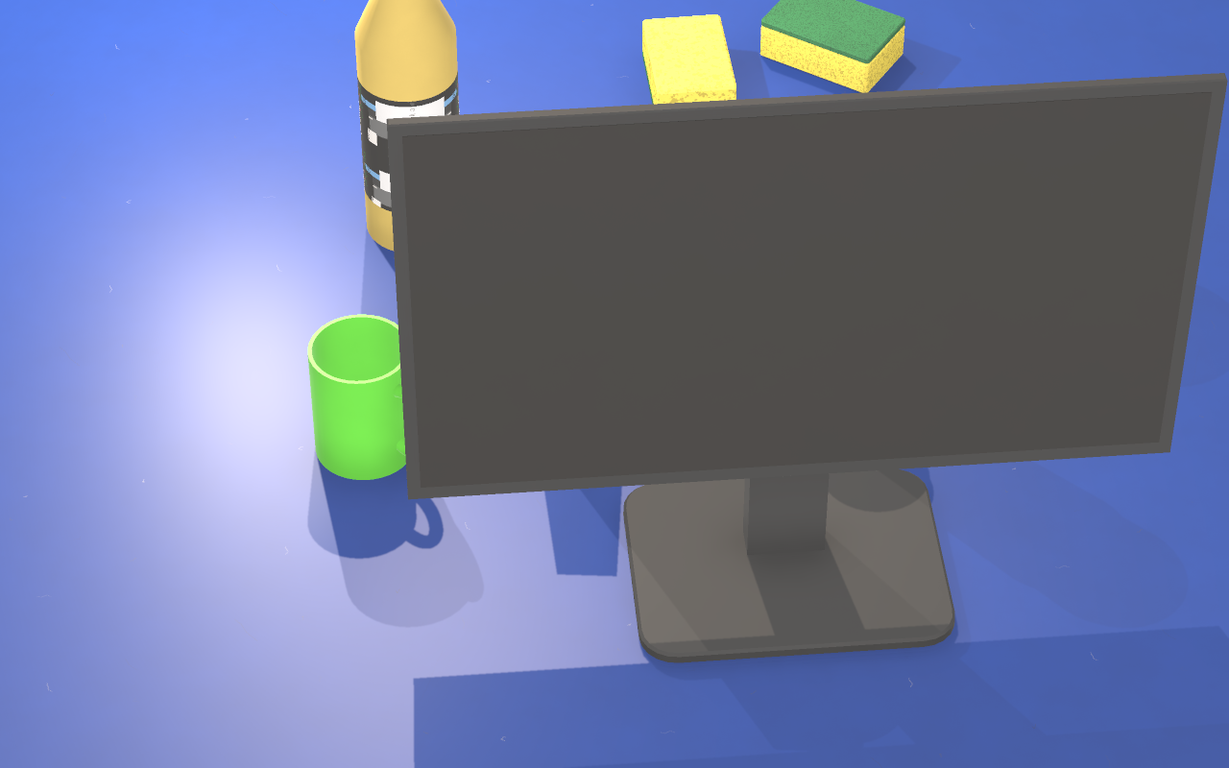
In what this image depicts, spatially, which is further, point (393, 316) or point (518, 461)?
point (393, 316)

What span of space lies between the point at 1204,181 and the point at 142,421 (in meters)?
0.812

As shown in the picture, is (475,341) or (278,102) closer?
(475,341)

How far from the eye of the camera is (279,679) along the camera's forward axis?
235.1 cm

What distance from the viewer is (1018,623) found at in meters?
2.390

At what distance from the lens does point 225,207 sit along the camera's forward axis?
8.910 feet

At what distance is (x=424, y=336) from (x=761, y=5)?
0.769 metres

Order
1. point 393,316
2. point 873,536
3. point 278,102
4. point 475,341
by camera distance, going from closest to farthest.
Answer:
point 475,341 → point 873,536 → point 393,316 → point 278,102

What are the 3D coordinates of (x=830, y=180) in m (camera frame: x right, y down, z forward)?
(0.137, -0.129, 2.182)

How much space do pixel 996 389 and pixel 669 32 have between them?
0.619 metres

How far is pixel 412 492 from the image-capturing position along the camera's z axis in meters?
2.339

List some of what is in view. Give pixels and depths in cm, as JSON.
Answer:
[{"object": "sponge", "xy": [687, 60], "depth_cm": 279.7}]

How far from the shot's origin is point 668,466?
92.24 inches

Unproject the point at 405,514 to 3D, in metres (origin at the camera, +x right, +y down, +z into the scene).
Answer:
(-0.150, 0.093, 2.467)

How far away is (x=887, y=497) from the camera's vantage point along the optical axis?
2.466 metres

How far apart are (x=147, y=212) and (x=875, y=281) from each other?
0.716 meters

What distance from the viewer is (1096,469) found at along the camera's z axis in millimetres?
2501

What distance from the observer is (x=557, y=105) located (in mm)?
2811
